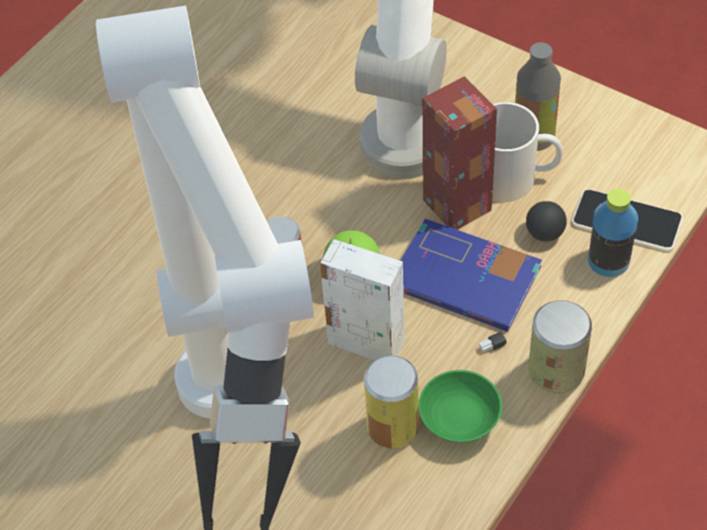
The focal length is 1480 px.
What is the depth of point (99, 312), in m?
2.014
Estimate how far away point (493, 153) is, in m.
1.988
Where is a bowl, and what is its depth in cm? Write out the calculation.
Pixel: (459, 405)
Edge pixels: (419, 406), (501, 406)
Size in the image = 501 − 419 = 82 px
True size ≈ 10.4 cm
Distance from the camera = focal length × true size ÷ size in the image = 1480 × 10.4 ÷ 82 = 187.7 cm
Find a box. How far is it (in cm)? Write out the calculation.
Pixel: (458, 153)
Edge pixels: (422, 152), (494, 152)
Size in the image = 494 − 422 = 72 px
True size ≈ 9.8 cm
Distance from the camera = focal length × true size ÷ size in the image = 1480 × 9.8 ÷ 72 = 201.4 cm
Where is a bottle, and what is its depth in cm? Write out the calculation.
Pixel: (540, 89)
Edge pixels: (516, 86), (559, 90)
Size in the image = √((559 − 516)² + (90 − 86)²) = 43 px
True size ≈ 6.0 cm
Distance from the camera = focal length × true size ÷ size in the image = 1480 × 6.0 ÷ 43 = 206.5 cm
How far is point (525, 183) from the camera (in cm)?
208.0
